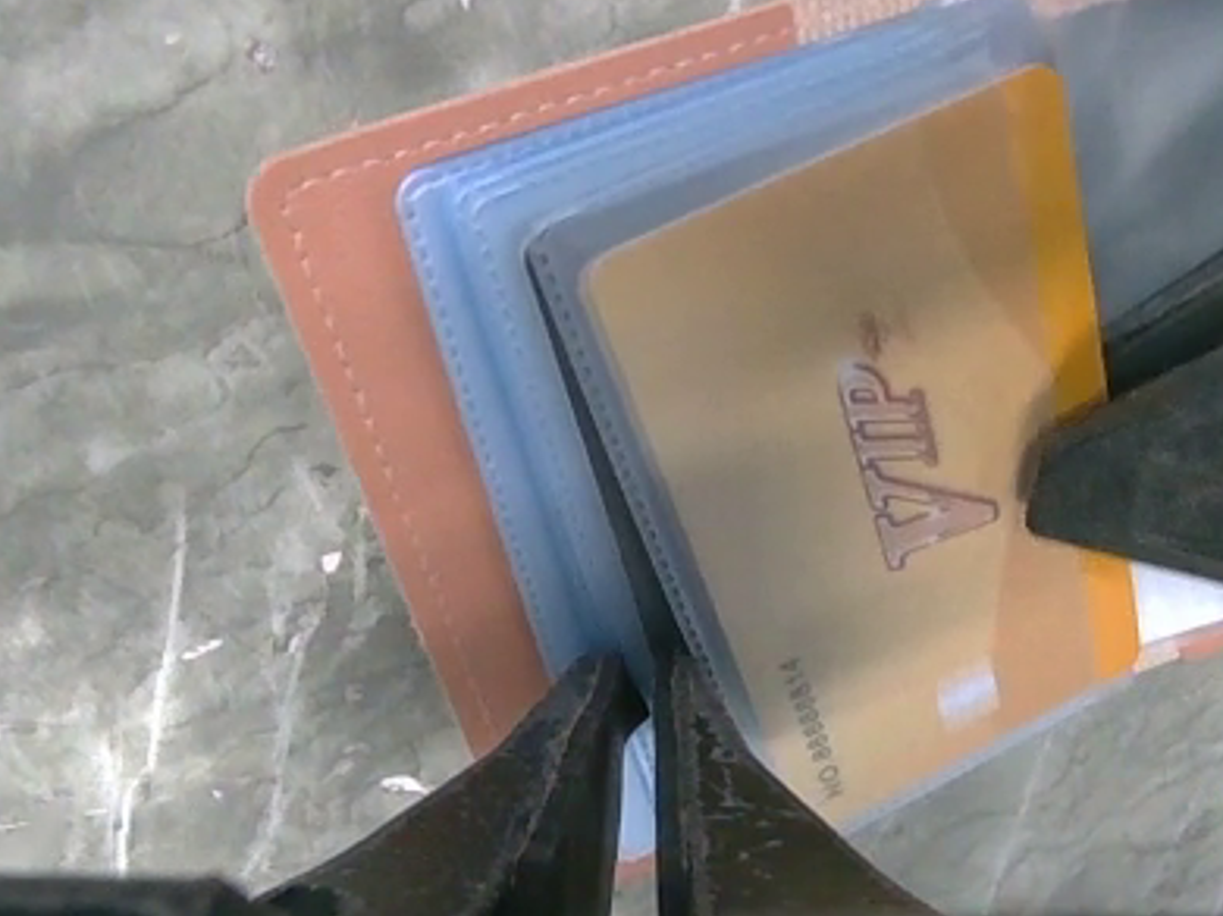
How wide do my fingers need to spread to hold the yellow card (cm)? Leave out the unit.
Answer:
5.4
